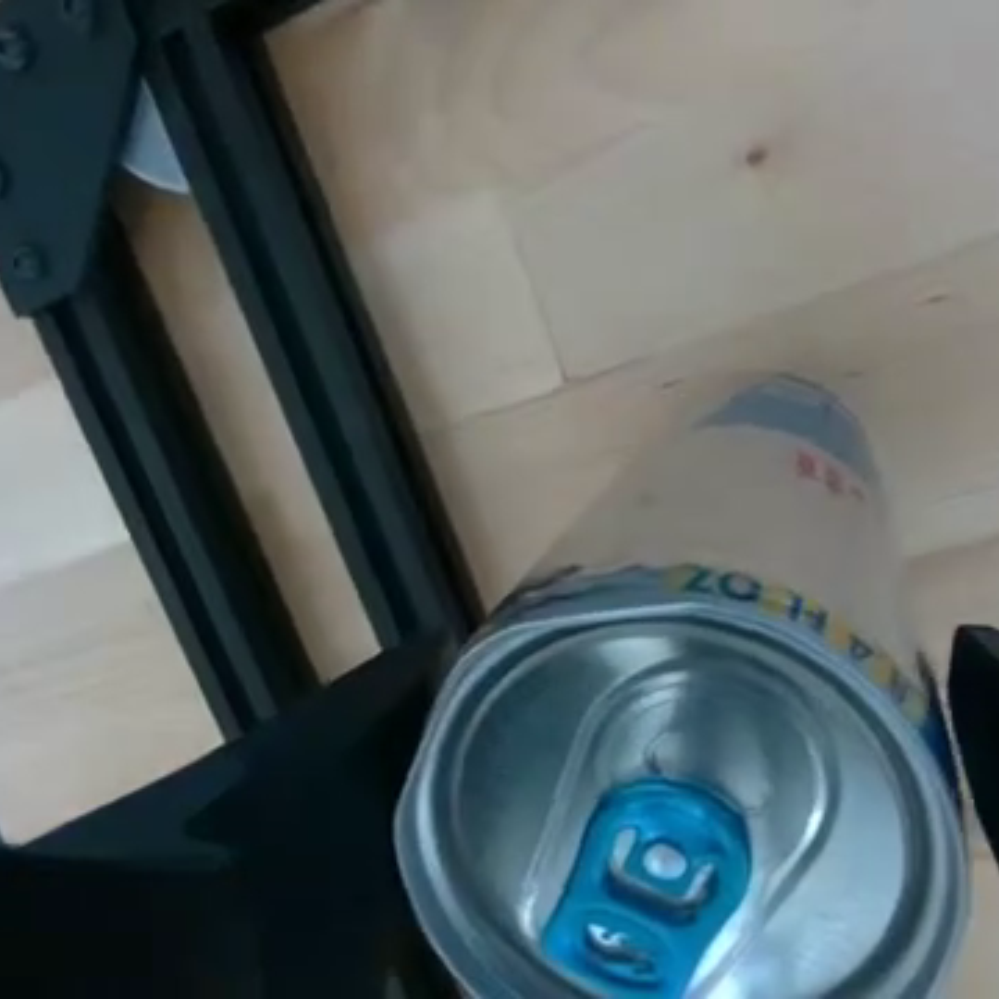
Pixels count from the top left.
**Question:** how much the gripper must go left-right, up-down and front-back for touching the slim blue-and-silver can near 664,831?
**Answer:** Left by 0.4 cm; down by 0.7 cm; back by 2.1 cm.

